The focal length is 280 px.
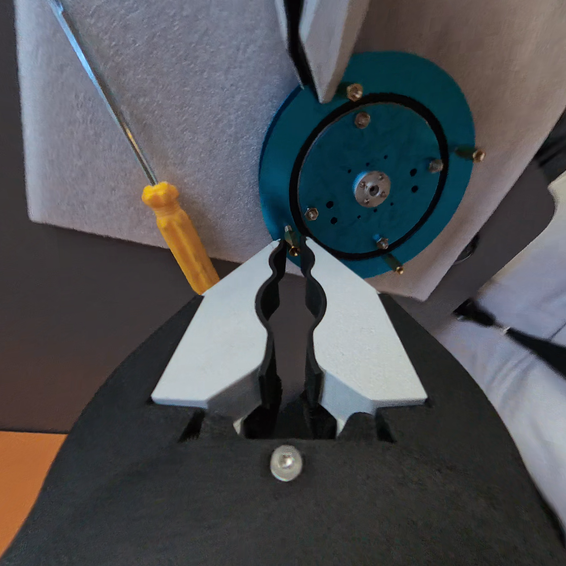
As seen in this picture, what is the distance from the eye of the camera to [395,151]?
0.137 metres

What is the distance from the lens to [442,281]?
243 millimetres

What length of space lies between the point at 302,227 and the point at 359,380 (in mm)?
104

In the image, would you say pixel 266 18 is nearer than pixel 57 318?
Yes

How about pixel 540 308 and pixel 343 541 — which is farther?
pixel 540 308

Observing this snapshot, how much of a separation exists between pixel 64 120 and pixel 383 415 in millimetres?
170

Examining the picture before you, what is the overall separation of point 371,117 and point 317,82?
0.106ft

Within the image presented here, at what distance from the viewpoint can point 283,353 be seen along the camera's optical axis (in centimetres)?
25.7

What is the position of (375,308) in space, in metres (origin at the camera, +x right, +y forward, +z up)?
(0.030, 0.089, -0.008)

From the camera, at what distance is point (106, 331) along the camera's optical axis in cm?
20.4

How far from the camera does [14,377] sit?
212 millimetres

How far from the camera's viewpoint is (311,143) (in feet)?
0.429

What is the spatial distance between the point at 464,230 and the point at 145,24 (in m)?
0.228

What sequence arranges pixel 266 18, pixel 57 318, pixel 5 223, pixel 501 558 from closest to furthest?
1. pixel 501 558
2. pixel 266 18
3. pixel 5 223
4. pixel 57 318

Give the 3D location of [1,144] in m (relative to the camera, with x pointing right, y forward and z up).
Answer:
(-0.126, 0.130, 0.063)

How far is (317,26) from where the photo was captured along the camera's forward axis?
0.091m

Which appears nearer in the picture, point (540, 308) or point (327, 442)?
point (327, 442)

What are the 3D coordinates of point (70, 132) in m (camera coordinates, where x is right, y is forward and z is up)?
(-0.096, 0.130, 0.070)

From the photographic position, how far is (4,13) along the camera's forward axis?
0.106 m

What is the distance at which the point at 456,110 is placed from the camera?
12.9 centimetres

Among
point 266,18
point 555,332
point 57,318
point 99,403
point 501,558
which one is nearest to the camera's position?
point 501,558

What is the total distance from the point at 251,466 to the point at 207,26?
0.157 m

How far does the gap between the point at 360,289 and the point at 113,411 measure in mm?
76
